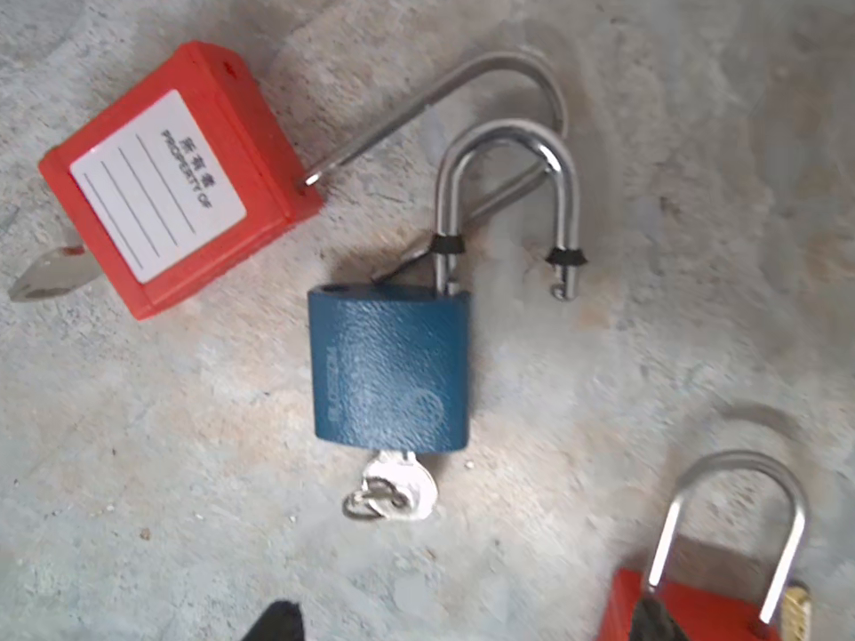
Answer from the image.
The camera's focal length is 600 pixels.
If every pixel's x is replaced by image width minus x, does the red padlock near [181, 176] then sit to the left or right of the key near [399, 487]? right
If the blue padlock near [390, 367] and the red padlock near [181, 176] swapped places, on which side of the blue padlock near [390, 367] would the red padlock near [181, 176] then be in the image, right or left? right
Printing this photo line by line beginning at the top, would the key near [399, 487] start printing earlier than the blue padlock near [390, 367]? no
